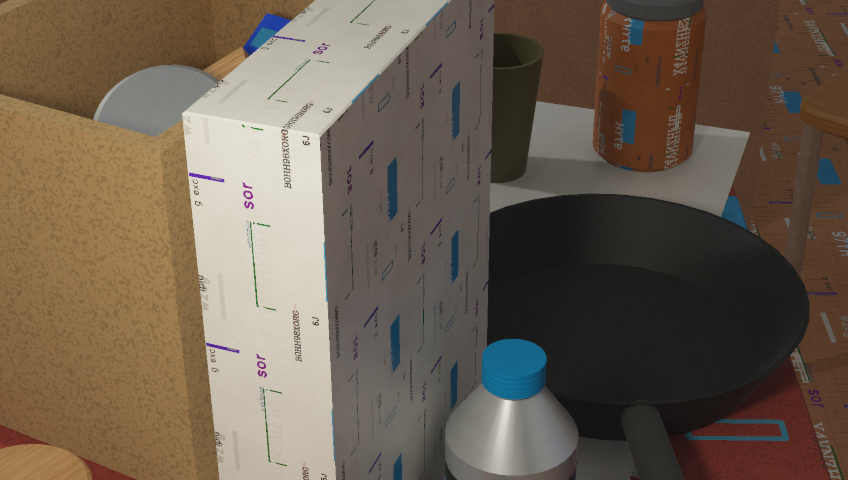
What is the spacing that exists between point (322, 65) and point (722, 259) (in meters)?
0.485

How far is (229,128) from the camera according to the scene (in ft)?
1.680

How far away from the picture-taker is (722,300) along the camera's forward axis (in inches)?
37.72

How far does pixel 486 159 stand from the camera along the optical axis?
0.704 meters

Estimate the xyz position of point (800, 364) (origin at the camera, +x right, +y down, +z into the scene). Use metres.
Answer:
(0.586, 0.194, 2.227)

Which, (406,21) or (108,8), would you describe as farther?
(108,8)

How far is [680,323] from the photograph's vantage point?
93.5 cm

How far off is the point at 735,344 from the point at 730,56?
156.1 centimetres

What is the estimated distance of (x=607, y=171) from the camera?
112.2 centimetres

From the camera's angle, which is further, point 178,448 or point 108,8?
point 108,8

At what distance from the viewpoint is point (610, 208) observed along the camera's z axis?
3.271ft

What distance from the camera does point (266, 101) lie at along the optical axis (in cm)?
52.3

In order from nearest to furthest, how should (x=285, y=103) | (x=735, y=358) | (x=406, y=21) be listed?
1. (x=285, y=103)
2. (x=406, y=21)
3. (x=735, y=358)

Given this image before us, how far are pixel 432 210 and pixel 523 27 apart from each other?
178.2 centimetres

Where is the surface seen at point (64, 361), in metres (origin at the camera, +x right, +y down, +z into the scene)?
(-0.199, 0.067, 0.794)

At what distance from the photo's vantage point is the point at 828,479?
31.90 inches

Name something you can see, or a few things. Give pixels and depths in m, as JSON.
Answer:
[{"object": "pan", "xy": [642, 313], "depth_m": 0.945}]

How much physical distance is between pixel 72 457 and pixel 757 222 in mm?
2074
